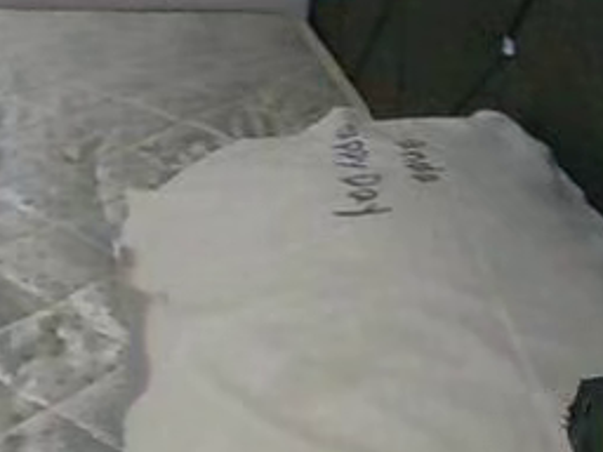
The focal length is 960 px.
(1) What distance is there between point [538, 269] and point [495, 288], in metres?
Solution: Approximately 0.037 metres.
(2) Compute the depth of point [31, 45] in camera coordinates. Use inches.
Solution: Roughly 50.8 inches.
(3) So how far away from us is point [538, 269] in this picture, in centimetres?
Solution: About 52.9 centimetres.
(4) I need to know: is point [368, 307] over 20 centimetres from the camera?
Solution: yep
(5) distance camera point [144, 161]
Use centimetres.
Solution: Around 100.8 centimetres.
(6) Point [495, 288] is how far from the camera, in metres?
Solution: The depth is 0.504 metres.
